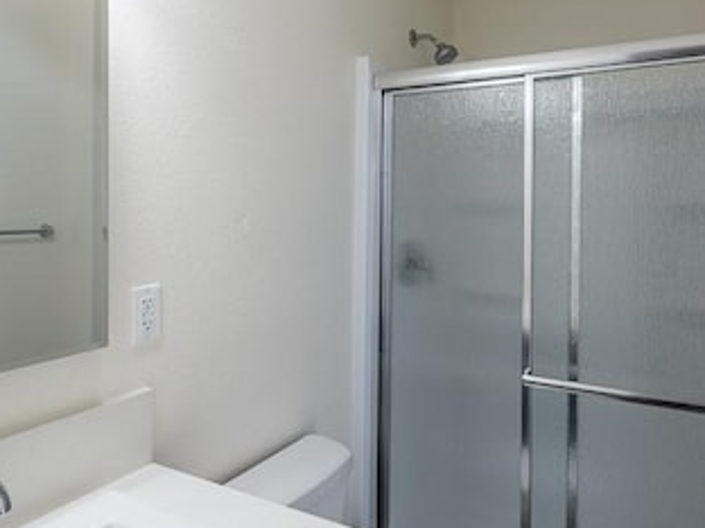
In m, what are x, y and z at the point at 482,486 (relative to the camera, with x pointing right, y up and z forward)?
(0.40, -0.68, 1.86)

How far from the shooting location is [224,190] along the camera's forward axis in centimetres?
133

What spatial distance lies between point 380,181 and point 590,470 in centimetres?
105

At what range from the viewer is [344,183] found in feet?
5.93

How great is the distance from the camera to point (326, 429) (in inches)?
69.6

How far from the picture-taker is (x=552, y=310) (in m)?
1.68

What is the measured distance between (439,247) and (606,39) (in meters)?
1.13

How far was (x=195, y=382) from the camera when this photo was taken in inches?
50.9

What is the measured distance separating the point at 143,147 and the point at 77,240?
0.22 m

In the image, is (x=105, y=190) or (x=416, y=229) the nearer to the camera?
(x=105, y=190)

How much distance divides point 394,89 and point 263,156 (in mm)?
608

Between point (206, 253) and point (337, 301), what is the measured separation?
59 cm

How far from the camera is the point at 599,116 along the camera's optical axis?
155cm

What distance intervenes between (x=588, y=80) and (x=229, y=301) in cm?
111

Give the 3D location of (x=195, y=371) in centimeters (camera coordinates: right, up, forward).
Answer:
(-33, -22, 129)

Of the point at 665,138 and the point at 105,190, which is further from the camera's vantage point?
the point at 665,138

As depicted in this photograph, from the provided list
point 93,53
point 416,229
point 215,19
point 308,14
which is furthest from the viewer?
point 416,229

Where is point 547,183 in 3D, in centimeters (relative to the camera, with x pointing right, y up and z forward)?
(56, 23, 165)

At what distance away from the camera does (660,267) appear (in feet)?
4.96

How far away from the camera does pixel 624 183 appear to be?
154 centimetres

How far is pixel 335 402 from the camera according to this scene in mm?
1816

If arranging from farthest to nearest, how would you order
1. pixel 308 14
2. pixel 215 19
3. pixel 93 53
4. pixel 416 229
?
1. pixel 416 229
2. pixel 308 14
3. pixel 215 19
4. pixel 93 53
